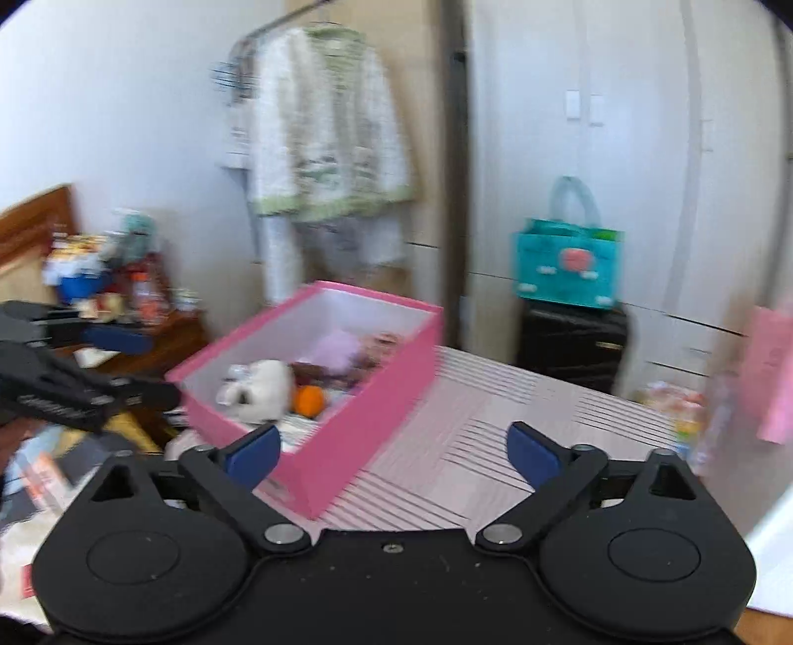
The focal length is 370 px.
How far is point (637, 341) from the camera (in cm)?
101.3
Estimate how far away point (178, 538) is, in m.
0.051
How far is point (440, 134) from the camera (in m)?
1.115
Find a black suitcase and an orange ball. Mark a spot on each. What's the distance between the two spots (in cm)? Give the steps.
Black suitcase: at (579, 346), depth ≈ 90.5 cm
Orange ball: at (310, 397), depth ≈ 42.1 cm
Offset in the image plane ≈ 60.2 cm
Depth offset = 90.5 - 42.1 = 48.4 cm
Straight-line distance = √(offset in the image plane² + depth offset²) = √(60.2² + 48.4²) = 77.2 cm
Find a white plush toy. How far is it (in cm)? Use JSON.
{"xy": [260, 397], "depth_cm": 37.0}
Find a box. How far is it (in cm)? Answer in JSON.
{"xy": [307, 478], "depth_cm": 28.4}
